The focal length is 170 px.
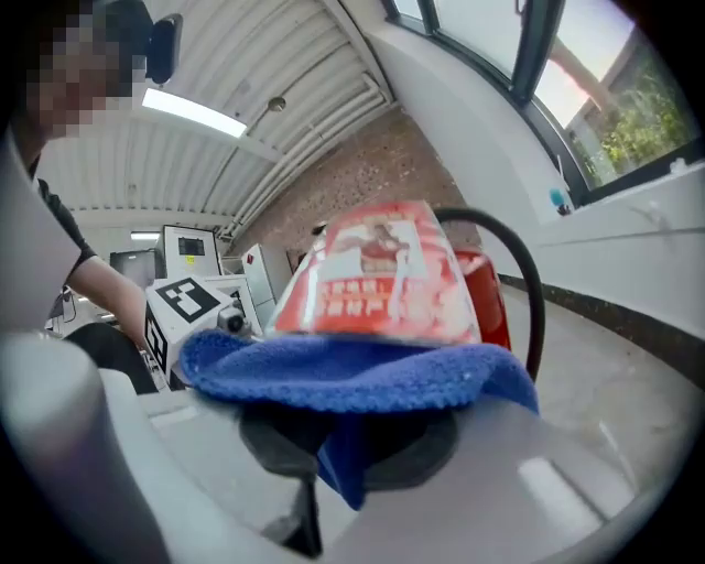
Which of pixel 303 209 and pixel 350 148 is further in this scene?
pixel 303 209

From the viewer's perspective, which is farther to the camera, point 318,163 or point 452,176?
point 318,163

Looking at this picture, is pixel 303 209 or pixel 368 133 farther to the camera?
pixel 303 209

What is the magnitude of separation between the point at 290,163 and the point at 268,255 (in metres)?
1.458

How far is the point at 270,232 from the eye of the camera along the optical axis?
9.615 ft

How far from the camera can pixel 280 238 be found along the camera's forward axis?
2809 millimetres

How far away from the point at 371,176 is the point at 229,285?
1.997 metres

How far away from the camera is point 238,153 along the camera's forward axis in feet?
6.105

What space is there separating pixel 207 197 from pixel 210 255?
2475 millimetres

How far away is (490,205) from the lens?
947mm

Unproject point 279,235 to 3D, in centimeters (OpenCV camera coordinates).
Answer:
(-134.1, -84.4, 281.3)

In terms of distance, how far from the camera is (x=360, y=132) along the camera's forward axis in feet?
6.193

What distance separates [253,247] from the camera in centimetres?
225.5

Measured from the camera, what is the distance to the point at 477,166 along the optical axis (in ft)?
2.800

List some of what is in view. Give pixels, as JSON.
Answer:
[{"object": "black hose", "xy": [537, 300]}, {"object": "blue terry cloth", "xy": [353, 375]}]

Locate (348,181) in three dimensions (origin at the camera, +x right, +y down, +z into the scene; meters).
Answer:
(-0.062, -1.382, 2.081)

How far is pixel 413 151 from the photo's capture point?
1.643m

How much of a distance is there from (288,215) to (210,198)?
5.485 feet
